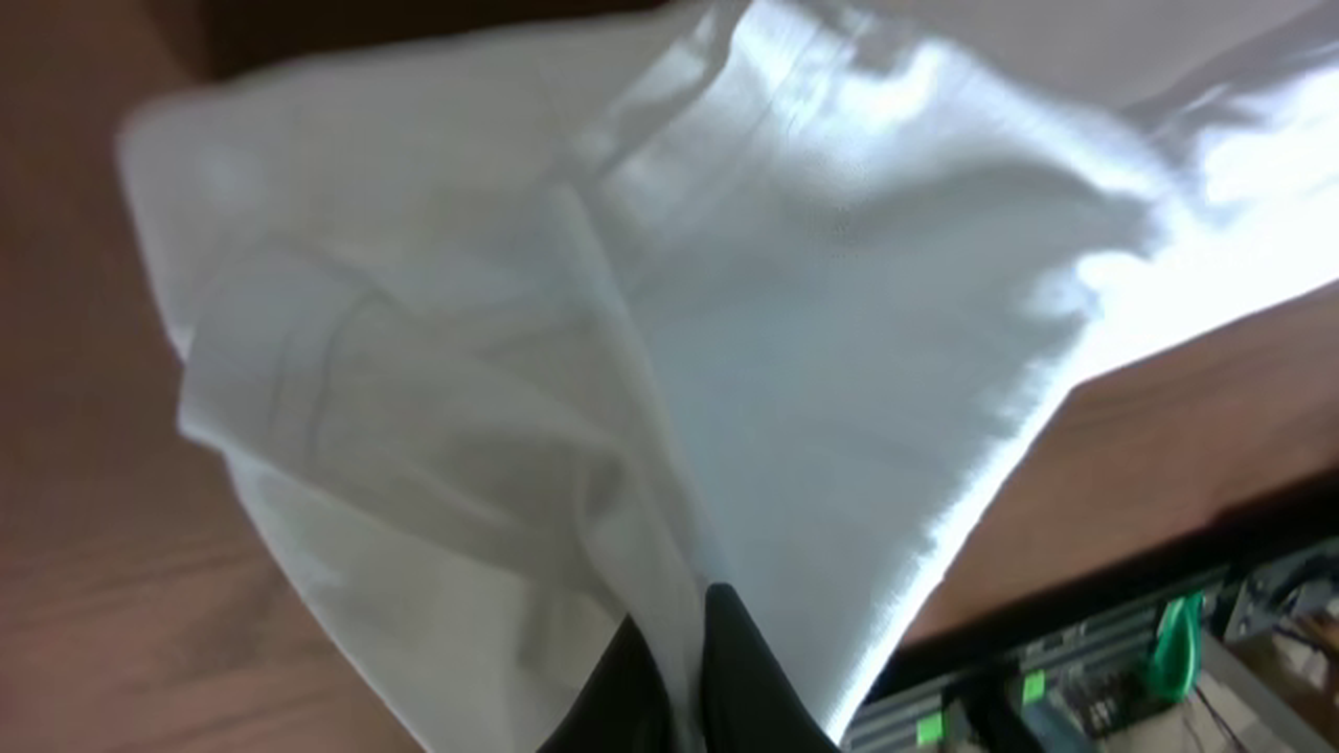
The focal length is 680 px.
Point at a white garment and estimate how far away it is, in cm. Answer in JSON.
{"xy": [643, 331], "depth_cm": 20.9}
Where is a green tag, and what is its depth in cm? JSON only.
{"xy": [1034, 682], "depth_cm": 37.6}
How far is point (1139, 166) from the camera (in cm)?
23.5
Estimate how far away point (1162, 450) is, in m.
0.333
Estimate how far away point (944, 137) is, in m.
0.212
